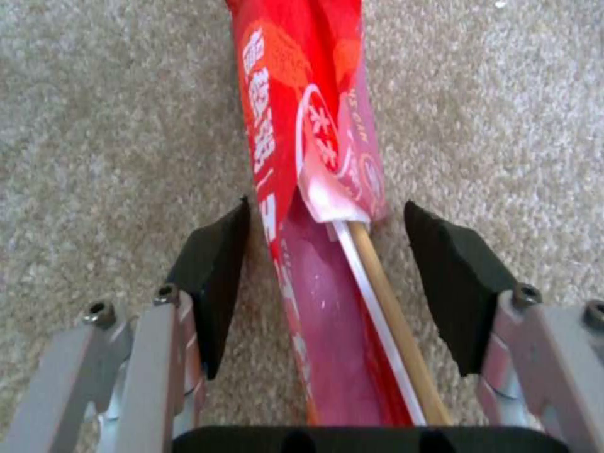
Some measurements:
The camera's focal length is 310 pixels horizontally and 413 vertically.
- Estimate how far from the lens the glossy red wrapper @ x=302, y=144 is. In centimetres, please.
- Maybe 11.0 cm.
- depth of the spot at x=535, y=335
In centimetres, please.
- Its depth is about 6.9 cm.
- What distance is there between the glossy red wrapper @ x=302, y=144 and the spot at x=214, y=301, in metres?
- I'd say 0.050 m.
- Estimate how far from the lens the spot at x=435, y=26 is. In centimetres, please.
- It's roughly 18.3 cm from the lens.
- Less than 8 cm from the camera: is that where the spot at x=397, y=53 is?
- no
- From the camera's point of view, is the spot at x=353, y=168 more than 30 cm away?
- no
